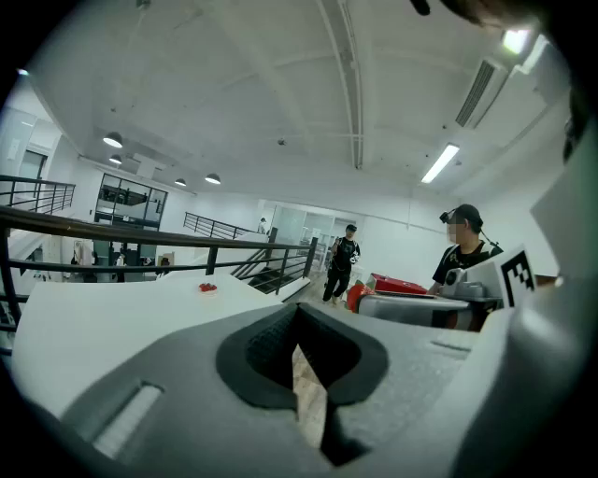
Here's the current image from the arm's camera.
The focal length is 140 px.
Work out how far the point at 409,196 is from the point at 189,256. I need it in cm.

846.4 cm

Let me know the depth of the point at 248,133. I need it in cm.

328.9 cm

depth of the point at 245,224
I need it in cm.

520.3 cm

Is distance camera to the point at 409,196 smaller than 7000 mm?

Yep

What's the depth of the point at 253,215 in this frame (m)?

5.051 m

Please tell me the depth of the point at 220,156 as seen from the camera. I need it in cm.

449.0 cm

